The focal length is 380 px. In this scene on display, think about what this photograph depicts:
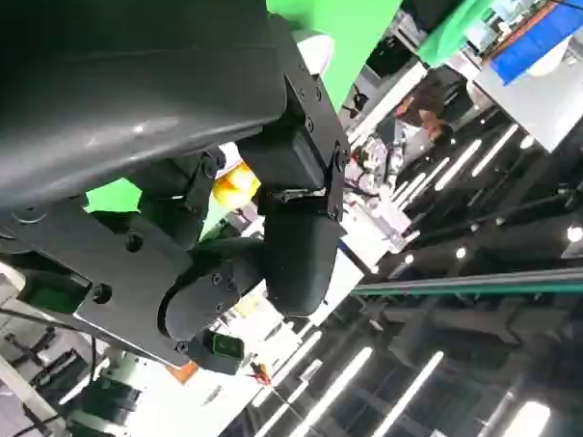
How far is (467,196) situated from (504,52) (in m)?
5.15

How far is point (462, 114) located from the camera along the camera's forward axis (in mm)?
3263

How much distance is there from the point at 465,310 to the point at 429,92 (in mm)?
2207

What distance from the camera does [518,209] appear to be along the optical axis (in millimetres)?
4190

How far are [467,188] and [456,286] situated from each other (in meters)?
2.28

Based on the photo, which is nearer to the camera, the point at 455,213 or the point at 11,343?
the point at 11,343

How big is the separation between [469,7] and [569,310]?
9.609 feet

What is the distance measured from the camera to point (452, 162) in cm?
576.5

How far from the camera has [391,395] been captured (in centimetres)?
391.1

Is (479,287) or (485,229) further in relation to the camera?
(485,229)

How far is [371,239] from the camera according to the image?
10.614 ft

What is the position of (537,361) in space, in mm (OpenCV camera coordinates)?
(1833, 1069, 2781)

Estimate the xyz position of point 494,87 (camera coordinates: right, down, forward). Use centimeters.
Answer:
(68.6, -44.4, 126.8)

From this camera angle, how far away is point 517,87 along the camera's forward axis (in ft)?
4.17

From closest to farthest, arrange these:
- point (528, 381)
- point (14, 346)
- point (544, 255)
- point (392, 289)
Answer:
1. point (14, 346)
2. point (528, 381)
3. point (544, 255)
4. point (392, 289)

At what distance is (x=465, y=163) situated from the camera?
5.71 m

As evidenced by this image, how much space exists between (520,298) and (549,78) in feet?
8.88

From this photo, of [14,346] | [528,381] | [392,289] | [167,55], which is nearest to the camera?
[167,55]

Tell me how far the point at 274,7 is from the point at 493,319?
3.81 m

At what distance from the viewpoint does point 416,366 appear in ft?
12.87

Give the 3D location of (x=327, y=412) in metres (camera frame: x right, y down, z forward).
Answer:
(0.435, 2.376, 4.595)

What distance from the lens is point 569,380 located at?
8.162ft

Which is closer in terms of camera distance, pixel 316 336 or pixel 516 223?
pixel 516 223
